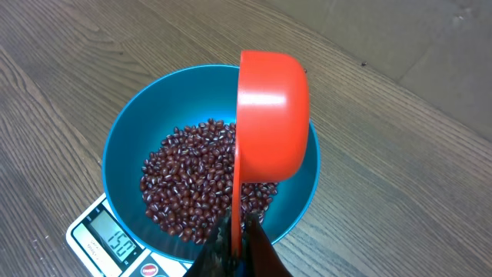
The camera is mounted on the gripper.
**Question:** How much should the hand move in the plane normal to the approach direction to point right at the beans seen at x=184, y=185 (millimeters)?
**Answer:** left 53, then down 59

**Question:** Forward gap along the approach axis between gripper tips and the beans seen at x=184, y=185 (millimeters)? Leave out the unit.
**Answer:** 111

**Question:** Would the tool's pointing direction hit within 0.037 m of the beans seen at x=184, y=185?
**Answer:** no

